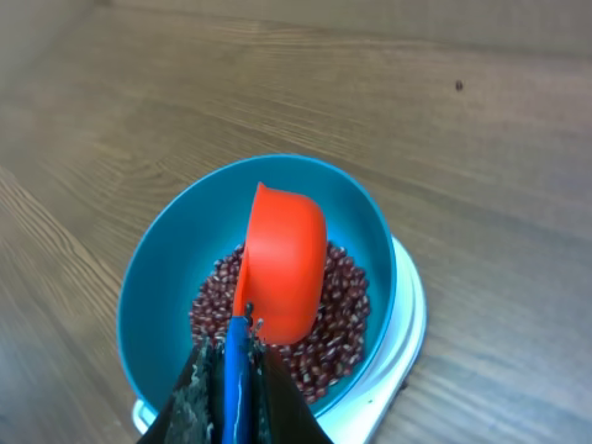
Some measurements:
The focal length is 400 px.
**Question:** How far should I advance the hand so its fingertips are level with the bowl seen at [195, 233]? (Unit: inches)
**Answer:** Something like 7.5 inches.

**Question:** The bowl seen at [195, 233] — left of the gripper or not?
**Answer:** yes

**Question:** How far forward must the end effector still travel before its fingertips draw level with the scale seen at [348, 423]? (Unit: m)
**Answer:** 0.093 meters more.

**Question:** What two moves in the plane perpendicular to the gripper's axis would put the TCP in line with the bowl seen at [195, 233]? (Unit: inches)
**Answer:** Go 1.6 inches left and 2.4 inches down.

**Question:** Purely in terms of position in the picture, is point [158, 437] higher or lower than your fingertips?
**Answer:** In the picture, point [158, 437] appears lower than the fingertips.

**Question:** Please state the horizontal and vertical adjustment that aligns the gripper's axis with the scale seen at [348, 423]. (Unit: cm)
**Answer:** Go 5.9 centimeters right and 13.7 centimeters down.

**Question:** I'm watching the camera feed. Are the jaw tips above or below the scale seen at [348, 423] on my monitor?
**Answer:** In the image, the jaw tips are above the scale seen at [348, 423].

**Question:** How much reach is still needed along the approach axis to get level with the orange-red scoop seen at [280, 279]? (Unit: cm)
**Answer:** 5.3 centimeters along the approach axis.

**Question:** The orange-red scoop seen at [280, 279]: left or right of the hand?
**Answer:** Right, that's it.

